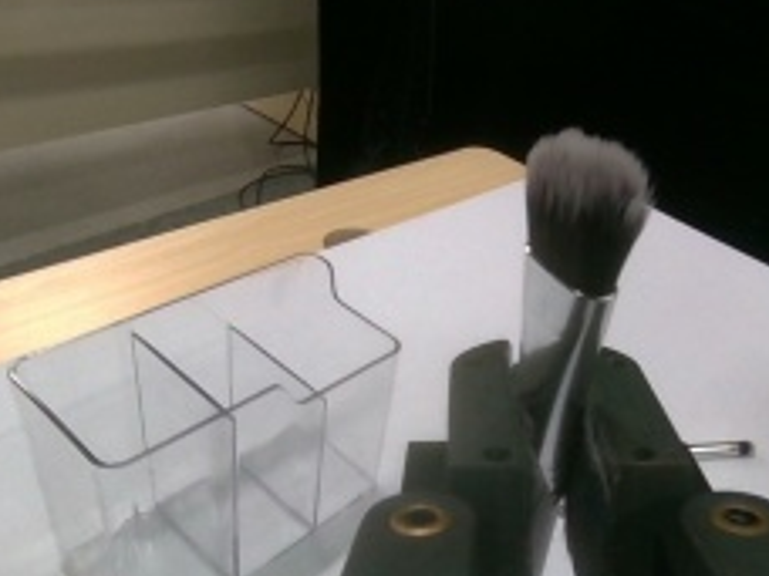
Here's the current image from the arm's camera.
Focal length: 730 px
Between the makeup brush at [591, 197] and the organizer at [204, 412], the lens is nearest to the makeup brush.
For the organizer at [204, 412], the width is 13.2 centimeters.
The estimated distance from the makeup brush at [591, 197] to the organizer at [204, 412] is 20.2 centimeters.
